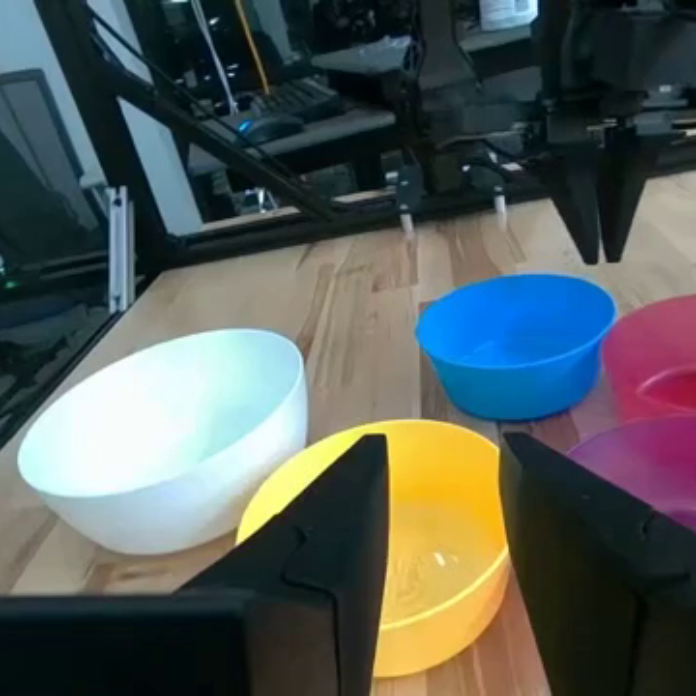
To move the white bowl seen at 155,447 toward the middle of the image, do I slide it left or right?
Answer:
right
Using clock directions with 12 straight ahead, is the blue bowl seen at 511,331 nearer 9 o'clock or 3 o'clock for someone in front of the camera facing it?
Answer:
9 o'clock
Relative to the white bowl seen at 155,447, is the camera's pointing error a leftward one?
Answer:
no
